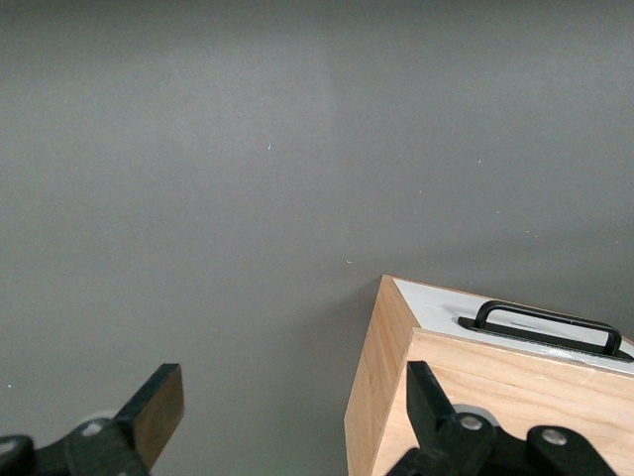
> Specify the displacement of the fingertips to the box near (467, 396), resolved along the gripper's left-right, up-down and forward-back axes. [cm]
right by 16.1 / down by 11.5 / forward by 21.8
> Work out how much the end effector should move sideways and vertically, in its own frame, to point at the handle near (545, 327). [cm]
right by 29.9 / down by 7.6
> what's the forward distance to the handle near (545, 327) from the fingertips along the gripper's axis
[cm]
32.0
